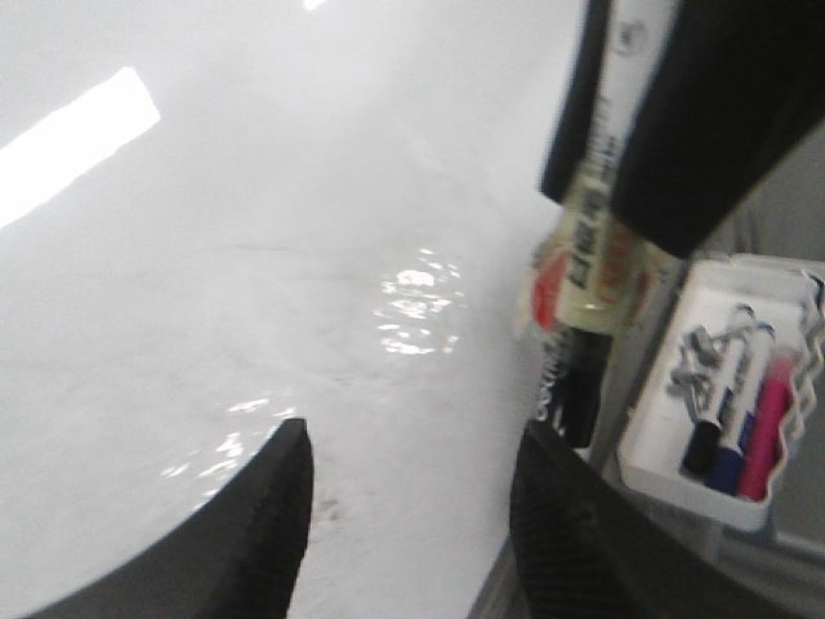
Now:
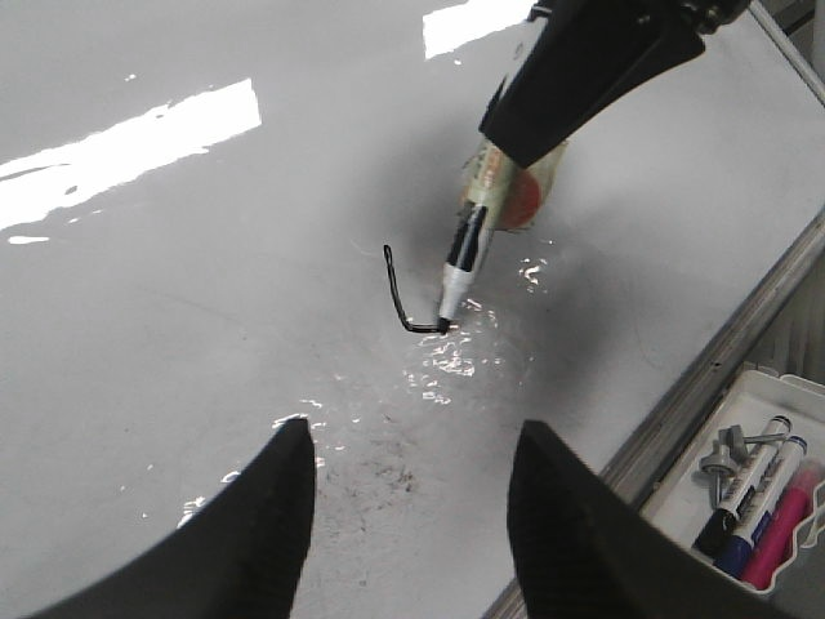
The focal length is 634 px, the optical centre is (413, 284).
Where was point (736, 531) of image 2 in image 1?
[722, 442]
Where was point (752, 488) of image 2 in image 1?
[728, 390]
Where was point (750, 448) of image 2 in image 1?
[718, 346]
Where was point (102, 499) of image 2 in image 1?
out of view
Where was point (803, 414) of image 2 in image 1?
[764, 297]
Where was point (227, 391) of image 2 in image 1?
[57, 465]
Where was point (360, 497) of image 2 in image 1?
hidden
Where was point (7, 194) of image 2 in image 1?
out of view
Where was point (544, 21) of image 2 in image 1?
moved
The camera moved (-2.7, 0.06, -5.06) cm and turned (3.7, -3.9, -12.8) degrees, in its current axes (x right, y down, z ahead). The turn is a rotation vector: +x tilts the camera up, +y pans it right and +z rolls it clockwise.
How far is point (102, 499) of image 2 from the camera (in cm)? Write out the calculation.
In image 1: out of view, so can't triangulate
Depth ≈ 19.6 cm
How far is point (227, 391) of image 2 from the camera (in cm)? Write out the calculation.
In image 1: (57, 465)
Lens distortion: small
Corrected for the turn = (57, 465) rotated by (-3.7, 3.9, 12.8) degrees = (72, 424)
Shift in x = 72 - 227 = -155 px
Pixels from centre = 72 - 413 = -341 px
Depth = (focal length × move right - pixels from centre × move ahead) / shift = (634 × (-2.7) - (-341) × (-5.06)) / (-155) = (-1711.8 - 1725.46) / (-155) = -3437.26 / (-155) = 22.2 cm
